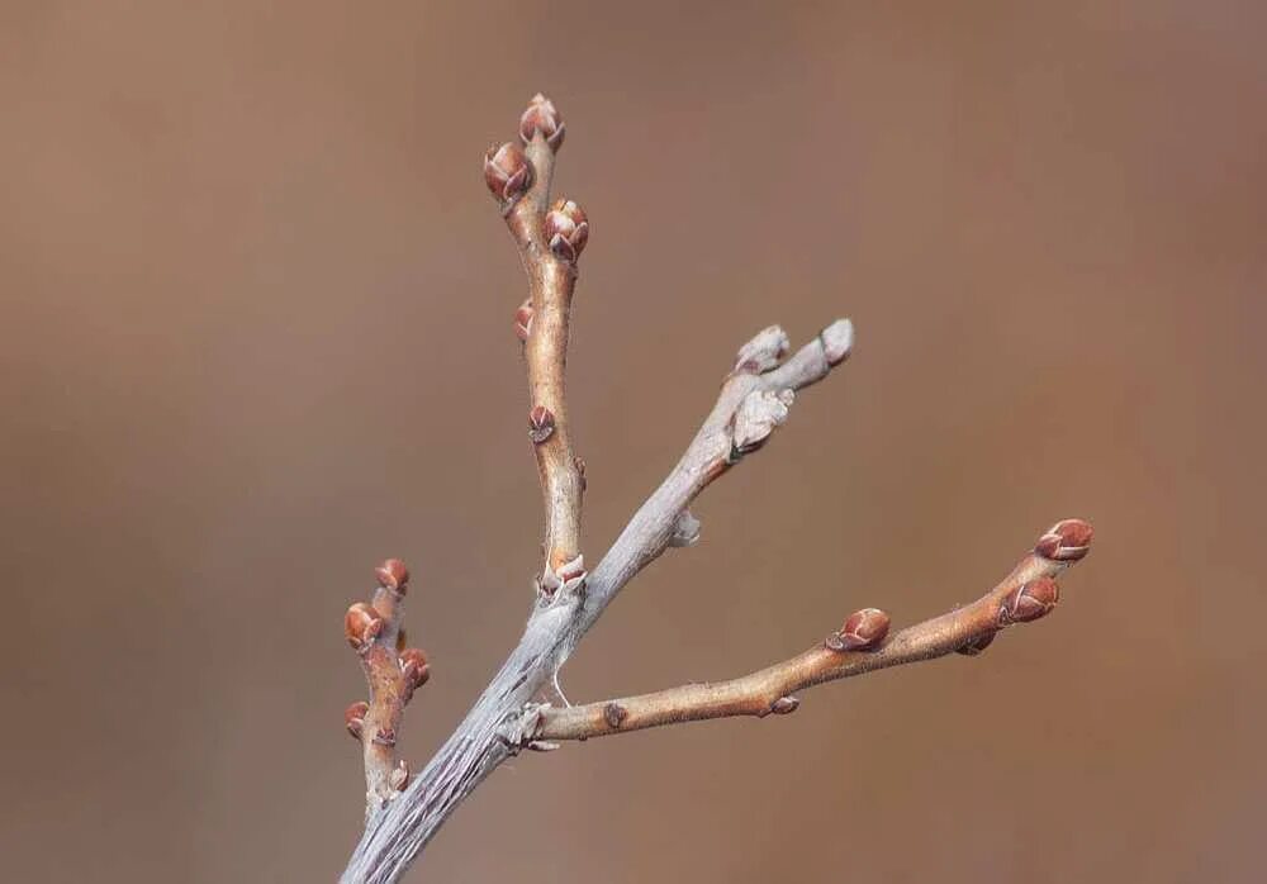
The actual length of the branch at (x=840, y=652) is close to 4 centimetres.
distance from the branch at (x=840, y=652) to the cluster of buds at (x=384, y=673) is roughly 3 centimetres
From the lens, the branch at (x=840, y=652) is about 10 centimetres away.
